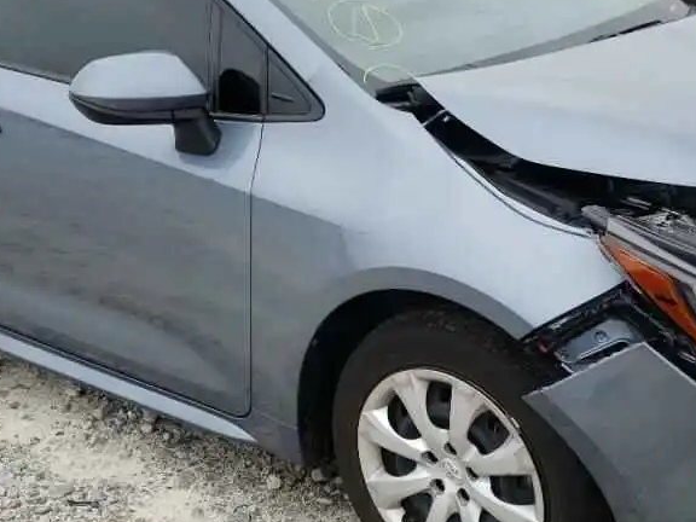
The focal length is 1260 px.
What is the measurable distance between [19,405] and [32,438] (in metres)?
0.23

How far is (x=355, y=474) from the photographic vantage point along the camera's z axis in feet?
9.76

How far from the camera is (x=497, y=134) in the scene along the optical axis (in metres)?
2.67

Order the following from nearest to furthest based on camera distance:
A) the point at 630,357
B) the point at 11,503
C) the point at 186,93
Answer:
the point at 630,357
the point at 186,93
the point at 11,503

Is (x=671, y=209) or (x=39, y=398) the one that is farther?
(x=39, y=398)

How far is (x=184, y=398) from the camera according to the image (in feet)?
10.9

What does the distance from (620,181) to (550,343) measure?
1.33 feet

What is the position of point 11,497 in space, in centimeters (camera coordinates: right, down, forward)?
(-92, 65, 352)

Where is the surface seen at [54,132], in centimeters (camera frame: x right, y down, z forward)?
(-78, -34, 336)

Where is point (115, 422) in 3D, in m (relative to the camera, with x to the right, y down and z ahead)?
(-0.71, 0.49, 3.89)

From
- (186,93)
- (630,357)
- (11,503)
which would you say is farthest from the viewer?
(11,503)

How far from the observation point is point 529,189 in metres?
2.66

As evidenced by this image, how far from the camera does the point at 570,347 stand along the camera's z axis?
2445 mm

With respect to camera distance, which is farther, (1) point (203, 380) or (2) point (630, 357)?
(1) point (203, 380)

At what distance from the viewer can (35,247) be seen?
3.51 meters

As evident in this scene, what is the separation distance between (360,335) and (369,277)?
0.25m

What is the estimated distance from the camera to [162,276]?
3.19m

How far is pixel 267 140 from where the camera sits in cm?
295

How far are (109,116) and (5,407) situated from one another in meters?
1.44

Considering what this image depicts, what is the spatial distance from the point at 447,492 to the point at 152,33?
1.37 meters

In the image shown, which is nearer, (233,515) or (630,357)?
(630,357)

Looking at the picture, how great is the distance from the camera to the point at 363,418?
2.88 m

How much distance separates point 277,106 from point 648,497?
1230mm
